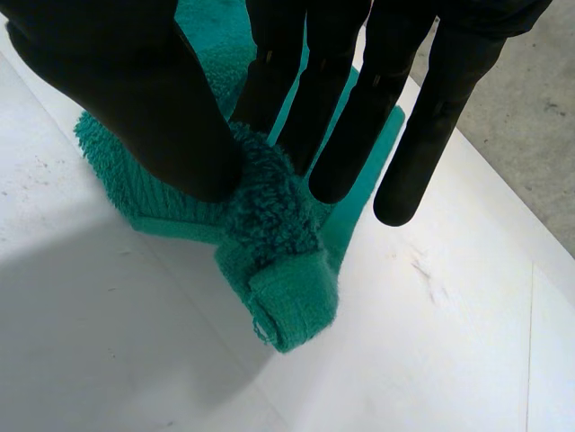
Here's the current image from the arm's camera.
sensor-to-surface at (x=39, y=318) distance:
119 mm
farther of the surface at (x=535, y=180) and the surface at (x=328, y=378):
The surface at (x=535, y=180)
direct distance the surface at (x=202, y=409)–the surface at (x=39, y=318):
66 mm
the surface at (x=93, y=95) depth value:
60 mm
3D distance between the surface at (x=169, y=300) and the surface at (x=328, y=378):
82 mm
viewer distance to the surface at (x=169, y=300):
142 mm
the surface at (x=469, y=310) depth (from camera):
256 mm
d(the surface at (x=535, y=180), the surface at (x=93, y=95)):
591 mm
